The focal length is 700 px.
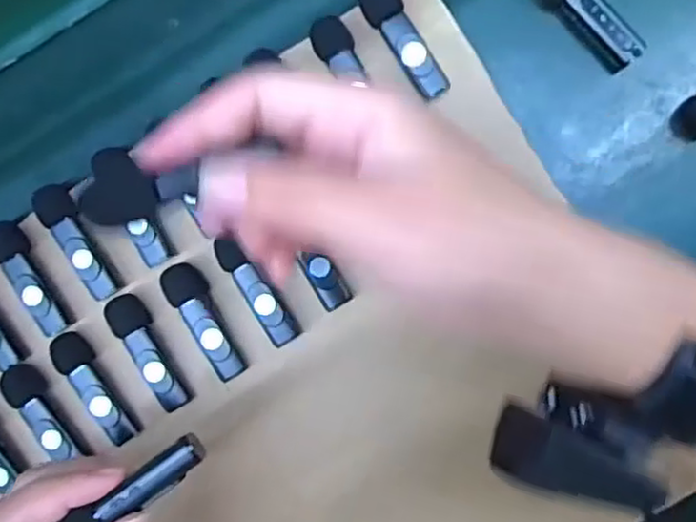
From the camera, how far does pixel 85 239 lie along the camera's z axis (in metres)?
0.36

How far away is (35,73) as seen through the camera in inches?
14.82

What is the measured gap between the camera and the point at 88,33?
37.8 cm

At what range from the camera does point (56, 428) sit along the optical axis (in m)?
0.36

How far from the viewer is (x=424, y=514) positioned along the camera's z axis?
0.36m

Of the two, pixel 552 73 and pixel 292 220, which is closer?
pixel 292 220

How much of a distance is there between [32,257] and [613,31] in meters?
0.31

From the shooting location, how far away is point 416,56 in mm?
349

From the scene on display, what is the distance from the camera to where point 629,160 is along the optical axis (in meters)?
0.35

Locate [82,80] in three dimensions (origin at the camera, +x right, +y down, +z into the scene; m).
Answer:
(-0.141, -0.096, 0.371)

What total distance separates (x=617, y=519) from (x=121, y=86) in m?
0.34

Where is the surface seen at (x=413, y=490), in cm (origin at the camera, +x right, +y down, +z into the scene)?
(3.4, 11.9, 36.2)

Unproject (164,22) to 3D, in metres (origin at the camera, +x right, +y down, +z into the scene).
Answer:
(-0.098, -0.127, 0.371)

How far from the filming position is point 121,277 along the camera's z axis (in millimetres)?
360

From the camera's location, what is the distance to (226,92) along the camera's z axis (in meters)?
0.22

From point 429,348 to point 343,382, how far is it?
0.05 metres

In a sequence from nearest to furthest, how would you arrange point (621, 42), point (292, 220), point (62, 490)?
point (292, 220)
point (62, 490)
point (621, 42)

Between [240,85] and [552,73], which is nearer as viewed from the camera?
[240,85]

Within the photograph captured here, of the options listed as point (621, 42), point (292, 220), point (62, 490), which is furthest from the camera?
point (621, 42)

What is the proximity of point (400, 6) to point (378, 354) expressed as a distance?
17.7 cm

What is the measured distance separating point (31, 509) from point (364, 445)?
0.17 meters

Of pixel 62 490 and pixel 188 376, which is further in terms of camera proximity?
pixel 188 376
